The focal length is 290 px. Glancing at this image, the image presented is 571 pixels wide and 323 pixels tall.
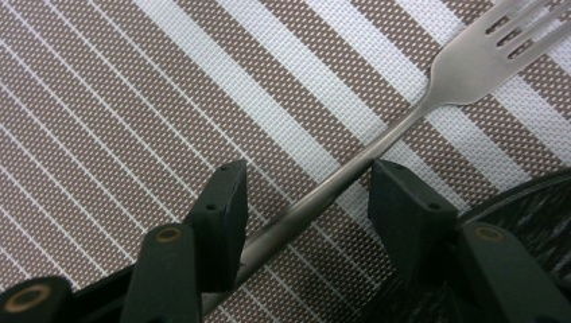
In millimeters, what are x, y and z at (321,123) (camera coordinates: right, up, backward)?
(14, 15, -112)

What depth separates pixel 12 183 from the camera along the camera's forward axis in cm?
12.3

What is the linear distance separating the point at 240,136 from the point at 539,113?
0.110 metres

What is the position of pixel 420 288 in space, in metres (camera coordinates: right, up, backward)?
(0.034, -0.031, -0.072)

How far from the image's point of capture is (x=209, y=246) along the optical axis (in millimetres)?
69

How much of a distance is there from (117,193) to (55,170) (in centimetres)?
2.9

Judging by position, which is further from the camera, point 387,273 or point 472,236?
point 387,273

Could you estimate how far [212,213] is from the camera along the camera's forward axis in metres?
0.067

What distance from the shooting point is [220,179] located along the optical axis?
84 mm

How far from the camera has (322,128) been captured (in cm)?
11.2

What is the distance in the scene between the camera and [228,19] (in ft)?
0.373

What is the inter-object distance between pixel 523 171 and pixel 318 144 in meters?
0.075

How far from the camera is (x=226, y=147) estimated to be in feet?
0.378

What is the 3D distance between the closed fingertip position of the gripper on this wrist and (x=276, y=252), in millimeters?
31

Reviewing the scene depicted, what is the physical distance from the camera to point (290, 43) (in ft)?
0.368

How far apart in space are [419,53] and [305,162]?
0.193 ft

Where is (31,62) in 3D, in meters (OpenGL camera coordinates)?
(-0.105, 0.041, -0.121)

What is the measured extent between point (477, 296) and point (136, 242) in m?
0.117

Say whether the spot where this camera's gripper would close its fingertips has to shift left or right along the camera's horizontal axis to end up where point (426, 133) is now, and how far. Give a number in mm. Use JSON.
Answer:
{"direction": "right", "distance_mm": 43}

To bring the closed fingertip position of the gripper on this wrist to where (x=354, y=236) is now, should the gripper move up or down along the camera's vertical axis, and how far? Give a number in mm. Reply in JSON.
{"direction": "down", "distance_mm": 21}

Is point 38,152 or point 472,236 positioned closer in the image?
point 472,236

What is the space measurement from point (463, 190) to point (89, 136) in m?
0.149

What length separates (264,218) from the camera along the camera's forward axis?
11.5 centimetres

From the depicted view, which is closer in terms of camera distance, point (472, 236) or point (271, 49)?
point (472, 236)

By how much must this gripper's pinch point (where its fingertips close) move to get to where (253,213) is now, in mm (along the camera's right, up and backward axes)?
(-22, -13, -2)
